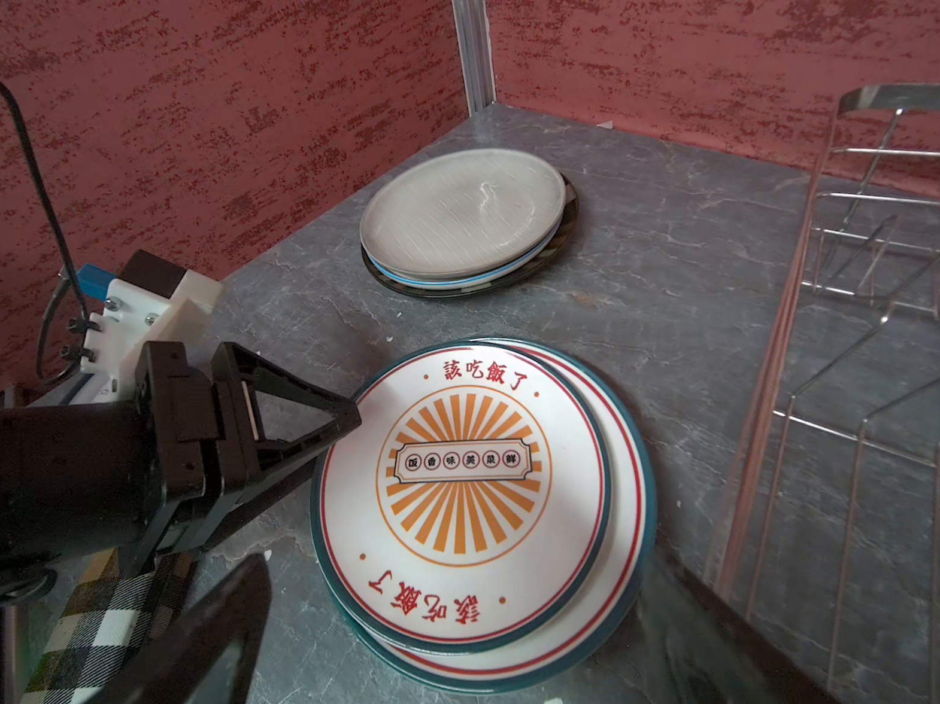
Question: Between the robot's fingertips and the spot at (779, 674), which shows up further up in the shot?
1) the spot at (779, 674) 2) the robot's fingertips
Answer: 2

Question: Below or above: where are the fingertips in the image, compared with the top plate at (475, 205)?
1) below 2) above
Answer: 1

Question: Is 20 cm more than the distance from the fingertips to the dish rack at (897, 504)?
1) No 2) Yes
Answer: 1

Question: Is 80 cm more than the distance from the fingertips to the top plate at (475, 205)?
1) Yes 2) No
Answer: 1

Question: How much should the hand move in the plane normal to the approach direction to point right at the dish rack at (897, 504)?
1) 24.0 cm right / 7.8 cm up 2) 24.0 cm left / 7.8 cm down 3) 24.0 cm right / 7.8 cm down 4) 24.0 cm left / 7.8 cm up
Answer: 3

